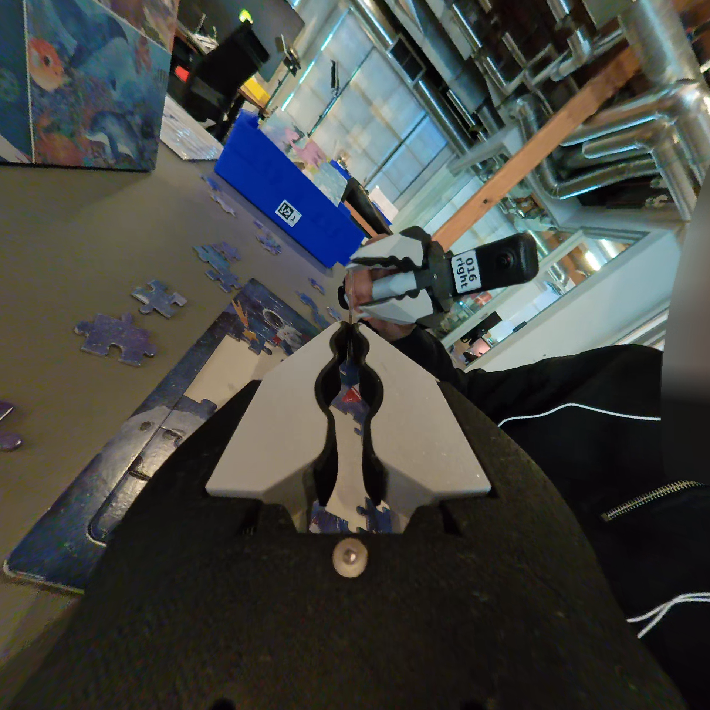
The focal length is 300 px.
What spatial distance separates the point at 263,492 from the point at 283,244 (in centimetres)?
52.2

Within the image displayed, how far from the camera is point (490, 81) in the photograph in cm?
358.5

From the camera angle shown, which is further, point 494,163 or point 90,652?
point 494,163

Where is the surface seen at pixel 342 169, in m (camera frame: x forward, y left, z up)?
(2.354, 0.095, 1.468)

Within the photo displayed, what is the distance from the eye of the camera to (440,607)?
4.5cm

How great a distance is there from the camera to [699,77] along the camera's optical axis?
185.3 cm

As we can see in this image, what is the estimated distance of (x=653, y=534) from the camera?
0.241 meters

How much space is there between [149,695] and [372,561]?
3.3 centimetres

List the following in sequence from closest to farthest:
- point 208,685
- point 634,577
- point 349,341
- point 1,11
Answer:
point 208,685, point 349,341, point 1,11, point 634,577

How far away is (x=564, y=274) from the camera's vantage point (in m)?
4.228

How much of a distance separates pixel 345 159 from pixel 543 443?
2.707 meters

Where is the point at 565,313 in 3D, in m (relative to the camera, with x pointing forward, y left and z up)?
(2.879, -2.032, 0.402)

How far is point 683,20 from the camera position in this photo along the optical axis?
6.280 feet

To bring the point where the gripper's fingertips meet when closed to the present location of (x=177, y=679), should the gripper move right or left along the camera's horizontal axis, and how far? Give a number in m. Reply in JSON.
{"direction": "left", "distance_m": 0.023}

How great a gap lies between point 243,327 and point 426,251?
188 mm

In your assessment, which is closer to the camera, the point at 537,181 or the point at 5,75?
the point at 5,75

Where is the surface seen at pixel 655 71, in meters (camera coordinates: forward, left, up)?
(1.882, -1.899, 1.791)

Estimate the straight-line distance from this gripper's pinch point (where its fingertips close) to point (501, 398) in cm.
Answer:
36.8

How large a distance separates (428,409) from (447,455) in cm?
1.6

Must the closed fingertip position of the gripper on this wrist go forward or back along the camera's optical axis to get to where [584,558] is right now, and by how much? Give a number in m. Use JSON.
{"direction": "back", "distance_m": 0.099}

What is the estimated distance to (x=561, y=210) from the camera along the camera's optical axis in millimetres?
3614

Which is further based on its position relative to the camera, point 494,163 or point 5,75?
point 494,163

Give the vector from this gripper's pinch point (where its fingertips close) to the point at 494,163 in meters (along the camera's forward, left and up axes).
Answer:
(4.271, -2.073, 2.828)

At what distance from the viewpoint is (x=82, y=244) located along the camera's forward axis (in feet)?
0.657

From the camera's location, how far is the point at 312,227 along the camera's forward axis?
1.897 ft

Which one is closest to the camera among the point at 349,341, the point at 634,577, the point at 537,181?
the point at 349,341

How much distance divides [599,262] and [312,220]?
4468mm
